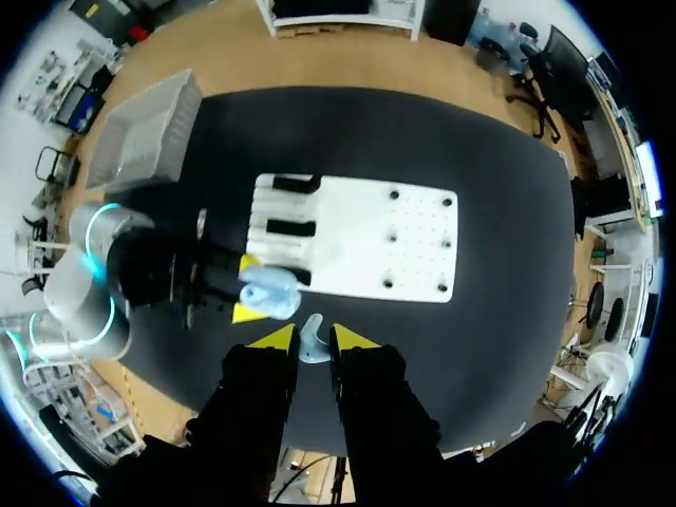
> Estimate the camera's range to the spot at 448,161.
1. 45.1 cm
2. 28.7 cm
2
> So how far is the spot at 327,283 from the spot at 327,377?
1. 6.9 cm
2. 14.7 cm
2
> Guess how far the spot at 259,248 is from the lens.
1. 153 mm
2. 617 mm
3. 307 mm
3
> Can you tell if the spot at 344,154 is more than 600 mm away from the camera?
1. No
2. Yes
1
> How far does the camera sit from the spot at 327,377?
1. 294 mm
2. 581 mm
1
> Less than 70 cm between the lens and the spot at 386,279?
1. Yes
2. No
1
